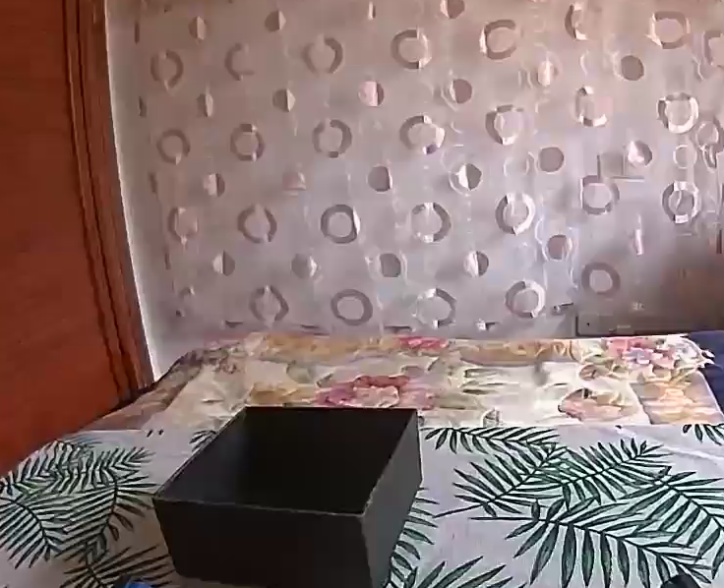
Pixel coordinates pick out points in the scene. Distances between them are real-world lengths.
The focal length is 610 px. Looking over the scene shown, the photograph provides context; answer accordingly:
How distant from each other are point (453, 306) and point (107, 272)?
4.191ft

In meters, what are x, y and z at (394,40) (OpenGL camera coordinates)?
(0.104, 0.931, -2.074)

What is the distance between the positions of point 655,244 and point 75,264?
1865 mm

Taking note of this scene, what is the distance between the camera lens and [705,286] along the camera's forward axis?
6.565 ft

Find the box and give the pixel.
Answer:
(293,501)

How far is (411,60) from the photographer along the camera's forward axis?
2082 mm

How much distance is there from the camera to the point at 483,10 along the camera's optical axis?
6.518 ft

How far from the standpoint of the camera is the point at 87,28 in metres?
1.336

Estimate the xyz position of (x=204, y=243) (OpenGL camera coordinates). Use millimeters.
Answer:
(-631, 217, -2384)

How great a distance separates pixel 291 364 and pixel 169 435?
0.971 metres

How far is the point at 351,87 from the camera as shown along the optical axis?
2144 millimetres

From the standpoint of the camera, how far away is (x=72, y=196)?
1.327 m

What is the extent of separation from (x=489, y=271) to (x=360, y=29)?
102.2 centimetres

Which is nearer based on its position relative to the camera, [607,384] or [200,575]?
[200,575]

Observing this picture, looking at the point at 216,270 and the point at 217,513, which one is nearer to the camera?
the point at 217,513

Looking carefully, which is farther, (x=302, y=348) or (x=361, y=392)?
(x=302, y=348)

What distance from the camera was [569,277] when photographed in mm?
2142

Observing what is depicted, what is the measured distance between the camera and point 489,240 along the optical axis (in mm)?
2177
